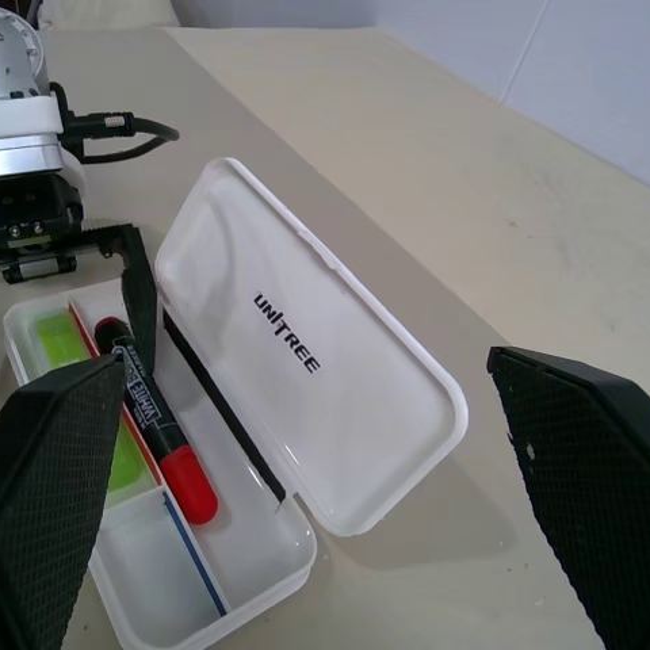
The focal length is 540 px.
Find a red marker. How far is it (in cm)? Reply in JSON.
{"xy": [159, 427], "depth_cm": 25.1}
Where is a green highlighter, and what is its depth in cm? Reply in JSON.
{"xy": [62, 345], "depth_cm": 28.9}
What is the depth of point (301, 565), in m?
0.235
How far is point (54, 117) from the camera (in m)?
0.211
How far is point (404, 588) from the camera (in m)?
0.239
